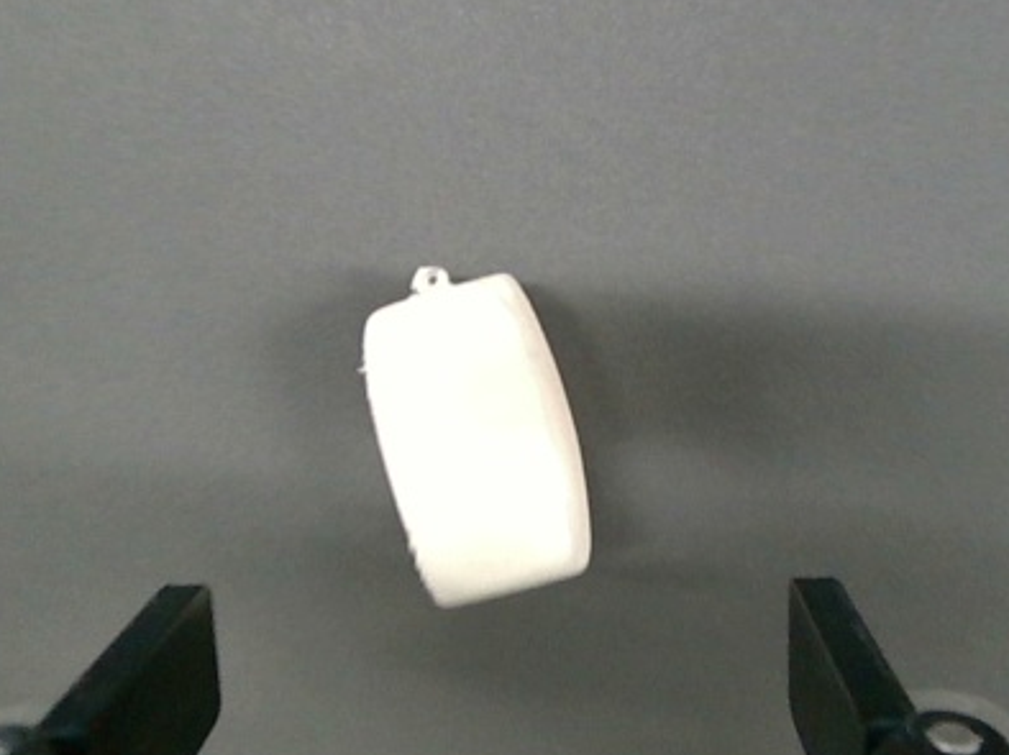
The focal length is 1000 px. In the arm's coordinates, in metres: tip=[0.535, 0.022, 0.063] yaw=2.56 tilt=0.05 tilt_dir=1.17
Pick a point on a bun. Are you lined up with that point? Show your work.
Bun: at (482, 441)
Where the gripper would land: (513, 580)
Error right in the image ≈ -0.005 m
Error up in the image ≈ 0.027 m
Image right, in the arm's axes = (cos(yaw), sin(yaw)) = (cos(2.56), sin(2.56)) = (-0.836, 0.549)
Image up, in the arm's axes = (-sin(yaw), cos(yaw)) = (-0.549, -0.836)
Move = error right · image right + error up · image up = -0.005 · (-0.836, 0.549) + 0.027 · (-0.549, -0.836) = (-0.011, -0.025) m
New position = tip + move = (0.535, 0.022) + (-0.011, -0.025) = (0.524, -0.003) m
Length of the move = √((-0.011)² + (-0.025)²) = 0.027 m
Lined up (within 0.02 m)? 0.027 ≥ 0.02, so no
